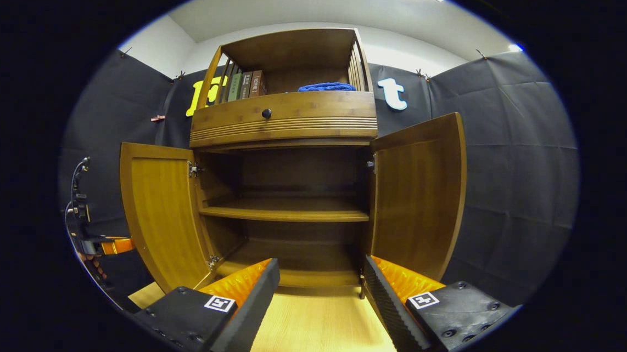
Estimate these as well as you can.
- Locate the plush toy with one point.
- The camera can't see the plush toy from here.
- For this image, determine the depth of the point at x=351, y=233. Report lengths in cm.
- about 84.2 cm
